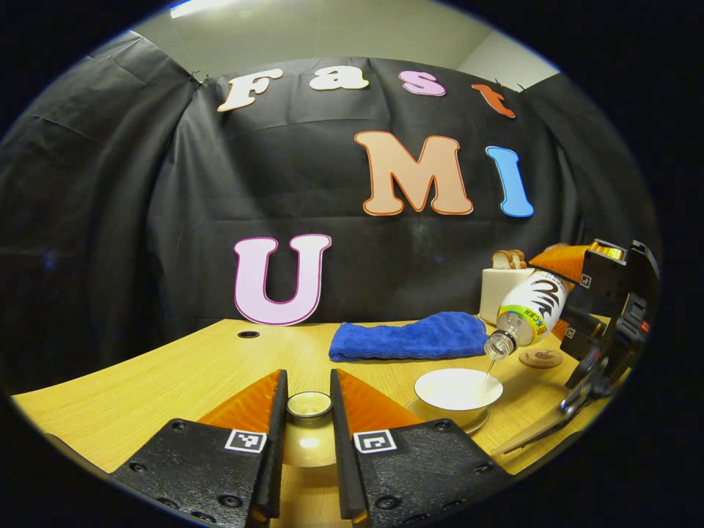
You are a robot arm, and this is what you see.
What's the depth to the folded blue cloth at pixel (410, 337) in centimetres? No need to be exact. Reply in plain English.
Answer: The folded blue cloth at pixel (410, 337) is at a depth of 44 centimetres.
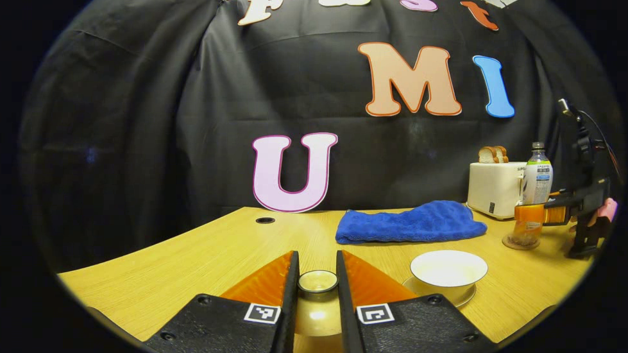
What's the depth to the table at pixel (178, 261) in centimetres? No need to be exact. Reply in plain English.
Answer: The table at pixel (178, 261) is at a depth of 26 centimetres.
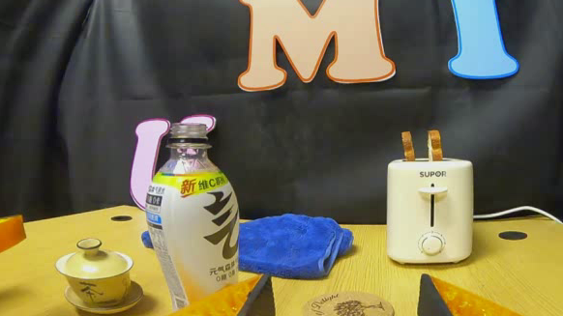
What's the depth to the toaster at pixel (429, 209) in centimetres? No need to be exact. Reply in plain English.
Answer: The toaster at pixel (429, 209) is at a depth of 43 centimetres.
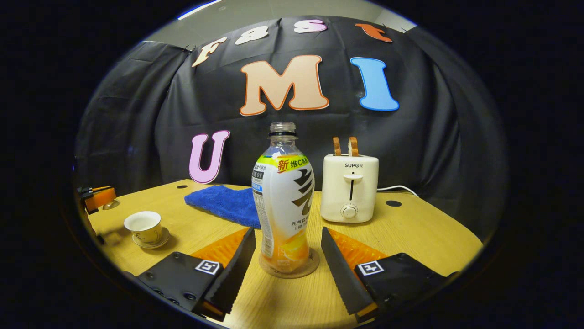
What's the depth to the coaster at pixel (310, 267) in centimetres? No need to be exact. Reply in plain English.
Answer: The coaster at pixel (310, 267) is at a depth of 18 centimetres.
